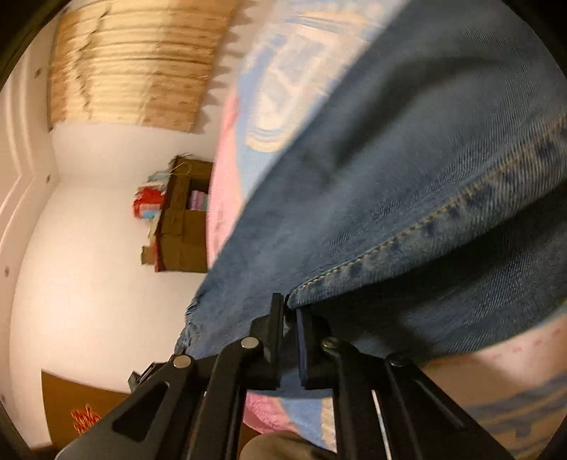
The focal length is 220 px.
Which is closer to where the photo was taken from, the surface at (343, 402) or the surface at (165, 117)?
(1) the surface at (343, 402)
(2) the surface at (165, 117)
(1)
does the surface at (191, 164) sit closer to the lens than the surface at (256, 377) does
(1) Yes
(2) No
(2)
So is the surface at (105, 183) further from the camera than 1 m, would you say?
(1) No
(2) Yes
(2)
Give me the depth of the surface at (235, 151).
(1) 0.338 m
(2) 0.740 m
(3) 0.500 m
(4) 1.094 m
(3)
